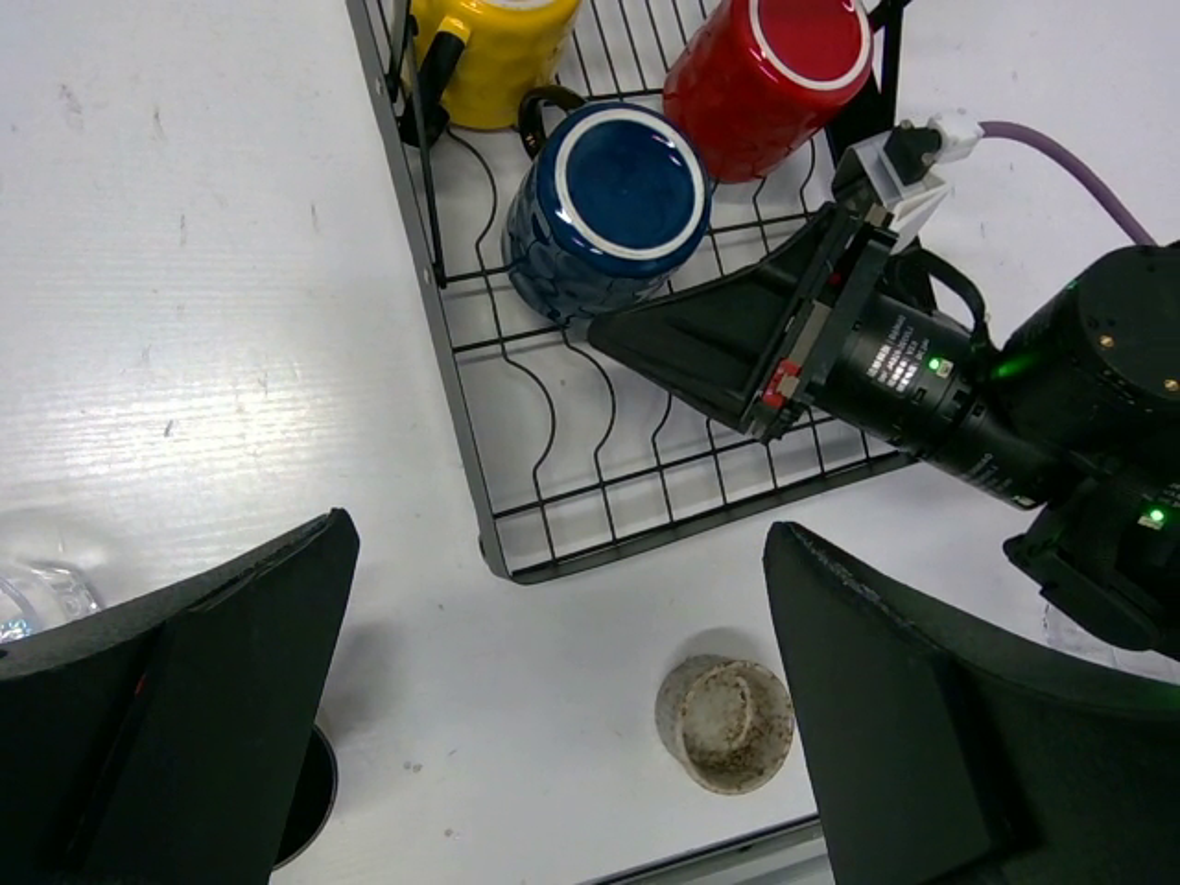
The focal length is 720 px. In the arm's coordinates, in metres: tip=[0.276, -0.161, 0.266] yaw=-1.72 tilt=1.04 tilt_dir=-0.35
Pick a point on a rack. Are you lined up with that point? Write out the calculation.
Rack: pixel (592, 469)
Spot straight below the gripper: (425, 534)
Gap right in the picture ≈ 0.093 m
Gap up in the picture ≈ 0.038 m
Picture right, in the arm's axes = (cos(yaw), sin(yaw)) = (cos(-1.72), sin(-1.72)) = (-0.149, -0.989)
Picture up, in the arm's axes = (-sin(yaw), cos(yaw)) = (0.989, -0.149)
Move = gap right × picture right + gap up × picture up = 0.093 × (-0.149, -0.989) + 0.038 × (0.989, -0.149) = (0.024, -0.098) m
New position = tip + move = (0.276, -0.161) + (0.024, -0.098) = (0.300, -0.259) m
Distance to move = √(0.024² + (-0.098)²) = 0.101 m
Lined up (within 0.02 m)? 0.101 ≥ 0.02, so no
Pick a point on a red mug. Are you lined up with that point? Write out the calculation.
Red mug: pixel (771, 69)
Spot straight below the gripper: (425, 534)
Gap right in the picture ≈ 0.144 m
Gap up in the picture ≈ 0.227 m
Picture right, in the arm's axes = (cos(yaw), sin(yaw)) = (cos(-1.72), sin(-1.72)) = (-0.149, -0.989)
Picture up, in the arm's axes = (-sin(yaw), cos(yaw)) = (0.989, -0.149)
Move = gap right × picture right + gap up × picture up = 0.144 × (-0.149, -0.989) + 0.227 × (0.989, -0.149) = (0.203, -0.176) m
New position = tip + move = (0.276, -0.161) + (0.203, -0.176) = (0.479, -0.337) m
Distance to move = √(0.203² + (-0.176)²) = 0.269 m
Lined up (within 0.02 m)? 0.269 ≥ 0.02, so no
